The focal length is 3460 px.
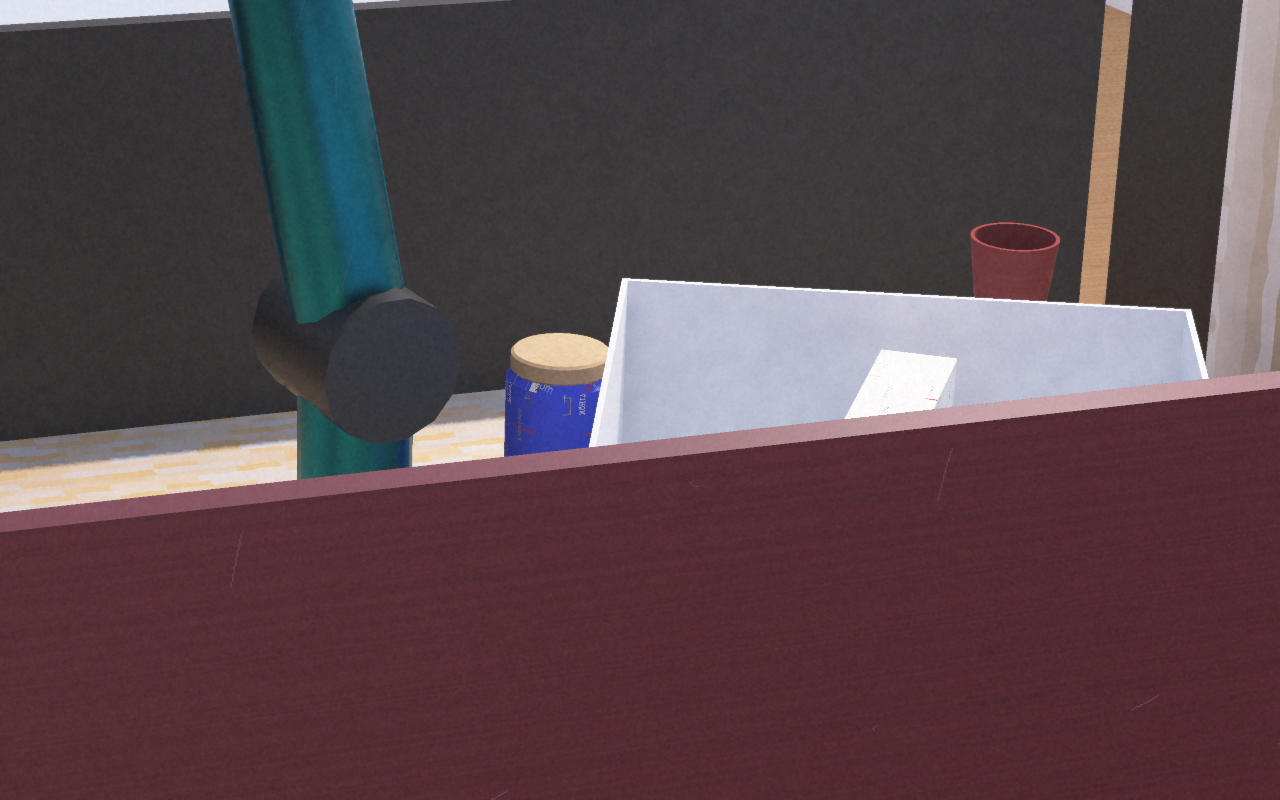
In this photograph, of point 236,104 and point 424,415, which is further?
point 236,104

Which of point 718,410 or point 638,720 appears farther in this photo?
point 718,410

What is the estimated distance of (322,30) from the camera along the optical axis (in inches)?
90.59

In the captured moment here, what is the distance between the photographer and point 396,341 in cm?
239.3

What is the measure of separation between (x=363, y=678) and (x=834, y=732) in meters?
0.236

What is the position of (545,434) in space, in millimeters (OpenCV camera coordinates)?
(-68, 25, 2482)

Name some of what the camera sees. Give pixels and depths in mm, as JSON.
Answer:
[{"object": "cup", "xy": [1013, 261], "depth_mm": 2649}]

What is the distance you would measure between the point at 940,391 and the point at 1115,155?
3953mm

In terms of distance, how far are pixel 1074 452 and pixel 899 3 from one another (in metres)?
1.298

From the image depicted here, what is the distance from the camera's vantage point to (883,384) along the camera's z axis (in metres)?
2.348

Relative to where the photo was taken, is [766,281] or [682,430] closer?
[682,430]

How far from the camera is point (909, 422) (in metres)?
1.566

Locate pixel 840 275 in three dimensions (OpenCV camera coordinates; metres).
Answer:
(0.169, -0.105, 2.917)

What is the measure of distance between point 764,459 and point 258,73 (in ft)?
2.877

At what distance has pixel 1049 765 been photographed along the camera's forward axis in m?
1.654

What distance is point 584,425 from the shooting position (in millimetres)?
2483

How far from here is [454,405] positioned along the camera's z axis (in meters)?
2.802

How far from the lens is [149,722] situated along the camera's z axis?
147.0 centimetres
